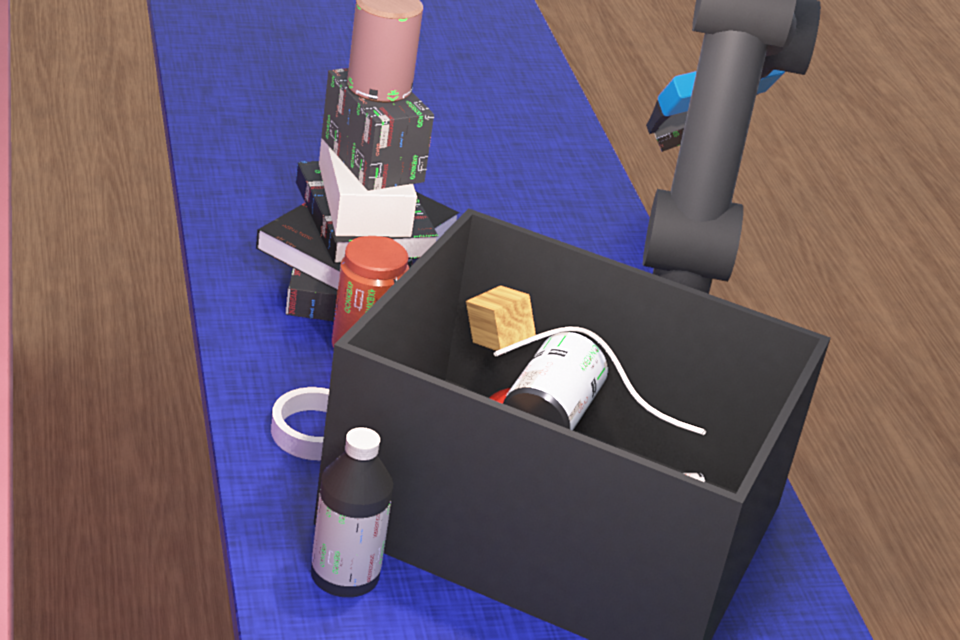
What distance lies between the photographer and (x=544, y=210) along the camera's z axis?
7.673 feet

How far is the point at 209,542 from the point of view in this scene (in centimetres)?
299.6

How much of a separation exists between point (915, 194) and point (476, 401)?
297.1 cm

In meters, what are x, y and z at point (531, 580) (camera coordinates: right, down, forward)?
(0.049, 0.246, 1.689)

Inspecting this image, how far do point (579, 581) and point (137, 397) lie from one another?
5.836 ft

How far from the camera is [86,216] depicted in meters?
3.761

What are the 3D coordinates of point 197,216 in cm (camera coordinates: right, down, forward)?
(-34.9, -12.8, 220.8)

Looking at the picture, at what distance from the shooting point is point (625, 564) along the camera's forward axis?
1.632m

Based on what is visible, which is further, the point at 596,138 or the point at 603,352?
the point at 596,138

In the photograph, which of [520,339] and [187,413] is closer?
[520,339]

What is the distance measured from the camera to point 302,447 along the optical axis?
1848 mm

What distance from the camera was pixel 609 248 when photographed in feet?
7.492

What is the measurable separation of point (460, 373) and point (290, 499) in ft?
0.915

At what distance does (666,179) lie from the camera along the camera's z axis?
424.7 cm

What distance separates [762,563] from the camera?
182.1cm

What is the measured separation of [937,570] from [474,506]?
175.9 cm

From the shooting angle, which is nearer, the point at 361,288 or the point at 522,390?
the point at 522,390
